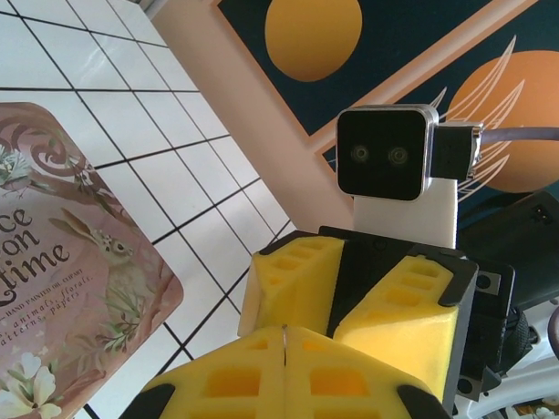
Question: Please verify whether the lens is less than 60 cm from point x=68, y=222.
Answer: Yes

Question: Of point x=327, y=23 and point x=375, y=349, which lies nearer to the camera?
Answer: Point x=375, y=349

Question: does point x=189, y=206 exceed 30 cm in distance from the camera
Answer: Yes

Question: Farther one, point x=98, y=319 or point x=25, y=98?
Answer: Point x=25, y=98

Question: How far back from the lens is point x=429, y=54?
Answer: 60.6 cm

Question: How far do you reckon point x=375, y=349 is from point x=189, y=206?
Answer: 40.6 cm

Question: What is the distance between point x=327, y=23 and point x=25, y=98, measured point to point?
Answer: 49.5 cm

Question: Judging from the image, how far is point x=98, y=319 from point x=429, y=54?
Answer: 62.7 cm

